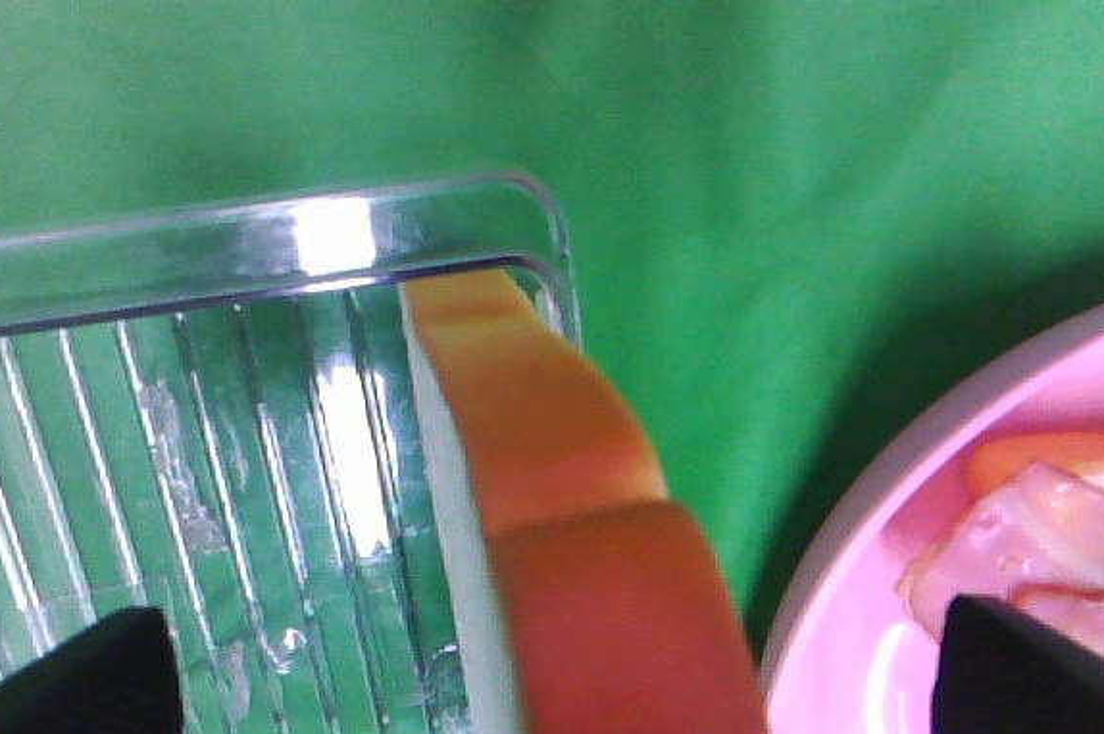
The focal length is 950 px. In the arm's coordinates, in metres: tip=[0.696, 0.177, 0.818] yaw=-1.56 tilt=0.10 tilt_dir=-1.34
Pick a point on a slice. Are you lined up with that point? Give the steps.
Slice: at (587, 635)
Where the gripper would land: (508, 436)
Gap right in the image ≈ -0.003 m
Gap up in the image ≈ 0.030 m (measured in the arm's xy plane; from this camera angle, the point appears below the landing spot)
Image right, in the arm's axes = (cos(yaw), sin(yaw)) = (cos(-1.56), sin(-1.56)) = (0.011, -1.000)
Image up, in the arm's axes = (-sin(yaw), cos(yaw)) = (1.000, 0.011)
Move = gap right × image right + gap up × image up = -0.003 × (0.011, -1.000) + 0.030 × (1.000, 0.011) = (0.030, 0.003) m
Target = tip + move = (0.696, 0.177) + (0.030, 0.003) = (0.726, 0.180) m
Length of the move = √(0.030² + 0.003²) = 0.030 m
Lined up (within 0.02 m)? 0.030 ≥ 0.02, so no
